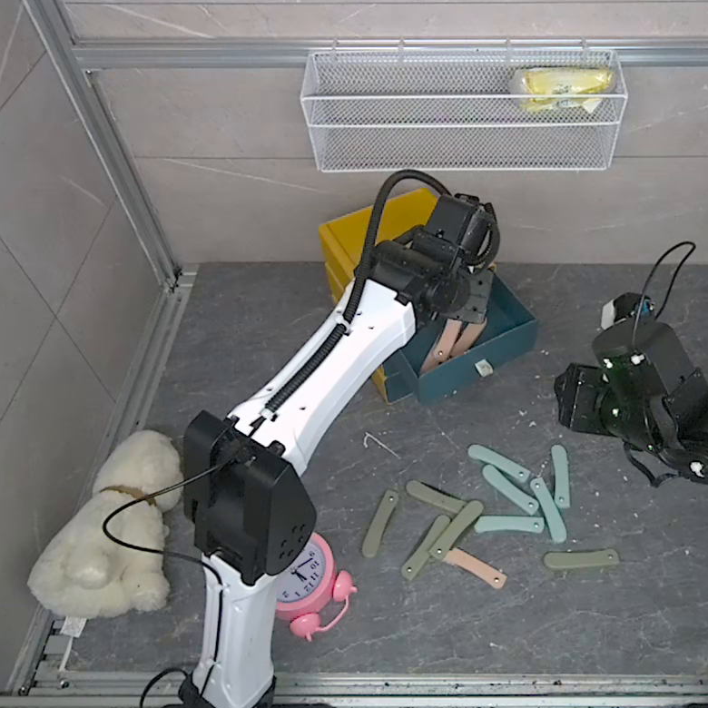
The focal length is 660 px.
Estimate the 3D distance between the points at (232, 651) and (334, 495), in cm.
35.9
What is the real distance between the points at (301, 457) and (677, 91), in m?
0.804
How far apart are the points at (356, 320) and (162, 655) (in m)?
0.547
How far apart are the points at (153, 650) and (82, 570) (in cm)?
14.9
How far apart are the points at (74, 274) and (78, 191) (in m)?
0.126
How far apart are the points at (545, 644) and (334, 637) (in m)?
0.263
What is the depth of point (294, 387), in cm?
52.7
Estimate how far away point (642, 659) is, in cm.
80.9
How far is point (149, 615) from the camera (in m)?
0.842
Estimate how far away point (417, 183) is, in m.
0.715
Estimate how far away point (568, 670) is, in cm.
80.0
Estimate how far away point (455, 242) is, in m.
0.660
